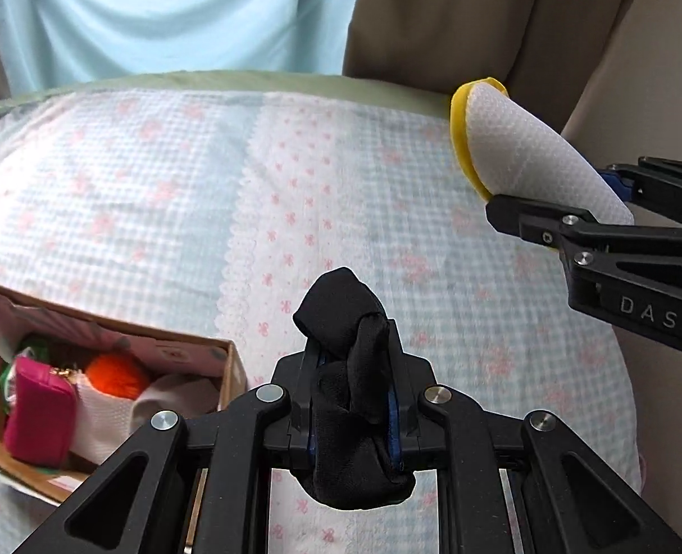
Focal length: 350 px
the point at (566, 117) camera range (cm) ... 64.5
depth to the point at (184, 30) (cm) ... 69.7
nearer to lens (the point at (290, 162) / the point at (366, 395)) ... point at (366, 395)
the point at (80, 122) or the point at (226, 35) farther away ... point at (226, 35)
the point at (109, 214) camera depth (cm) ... 40.7
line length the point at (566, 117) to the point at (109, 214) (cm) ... 96.0
